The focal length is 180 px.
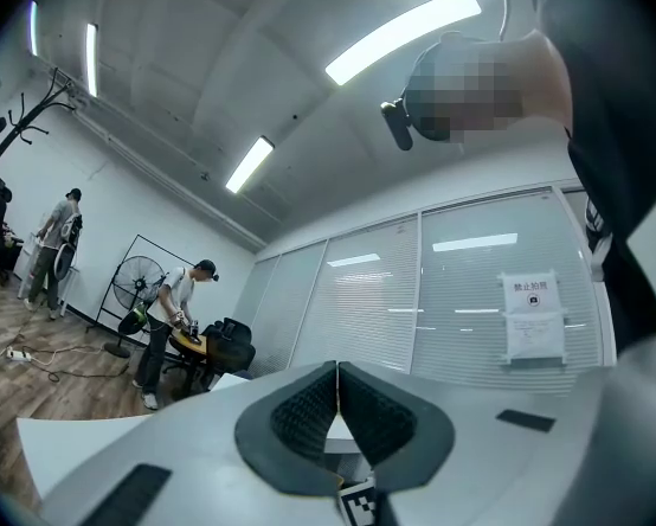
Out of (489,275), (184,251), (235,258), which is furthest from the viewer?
(235,258)

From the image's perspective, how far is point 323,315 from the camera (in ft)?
5.849

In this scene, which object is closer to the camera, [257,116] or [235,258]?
[257,116]

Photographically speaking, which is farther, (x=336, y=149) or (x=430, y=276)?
(x=336, y=149)

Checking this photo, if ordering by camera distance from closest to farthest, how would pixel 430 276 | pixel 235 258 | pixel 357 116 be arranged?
pixel 430 276 < pixel 357 116 < pixel 235 258

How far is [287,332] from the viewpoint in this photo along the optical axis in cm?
206.6

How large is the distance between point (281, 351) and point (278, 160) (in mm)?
3205

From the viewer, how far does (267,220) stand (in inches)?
170.91

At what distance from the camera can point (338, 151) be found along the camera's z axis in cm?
261.0

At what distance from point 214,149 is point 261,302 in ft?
10.906

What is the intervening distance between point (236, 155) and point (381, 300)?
3.860 m

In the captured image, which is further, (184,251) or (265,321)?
(184,251)

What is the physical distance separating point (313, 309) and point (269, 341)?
0.887m

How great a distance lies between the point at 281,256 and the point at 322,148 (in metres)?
1.980

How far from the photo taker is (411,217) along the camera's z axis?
159.7 centimetres

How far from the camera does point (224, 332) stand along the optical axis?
1618 mm

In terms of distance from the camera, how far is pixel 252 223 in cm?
414.1

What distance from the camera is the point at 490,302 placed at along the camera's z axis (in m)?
0.840

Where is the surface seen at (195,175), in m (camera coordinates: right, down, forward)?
(-2.897, -1.929, 3.249)

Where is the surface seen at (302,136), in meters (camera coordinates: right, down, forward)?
(-0.424, -2.039, 2.561)

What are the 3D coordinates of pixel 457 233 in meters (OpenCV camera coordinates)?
(1.007, -0.237, 1.196)

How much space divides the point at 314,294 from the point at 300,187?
245.5 centimetres

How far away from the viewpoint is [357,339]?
1389 mm
